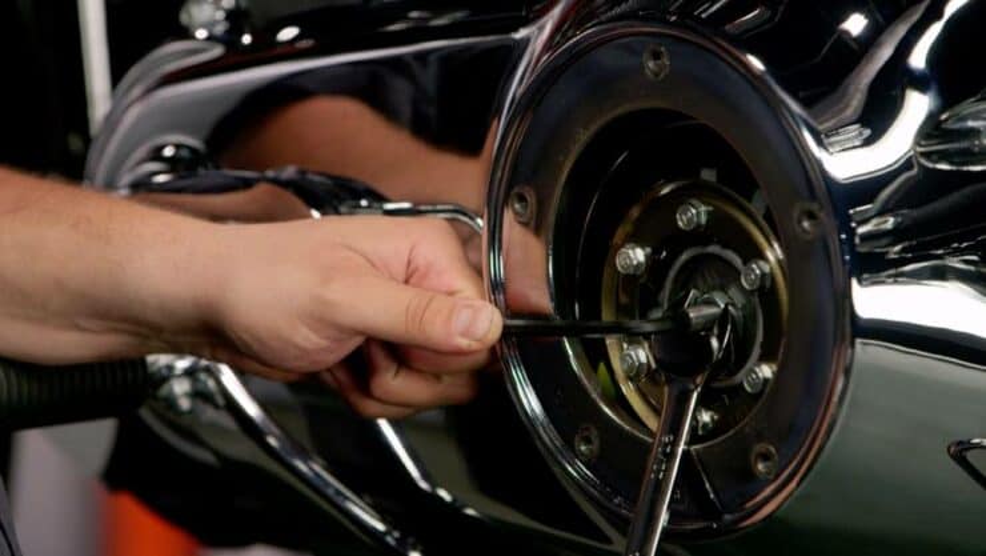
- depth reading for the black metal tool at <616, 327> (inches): 33.1
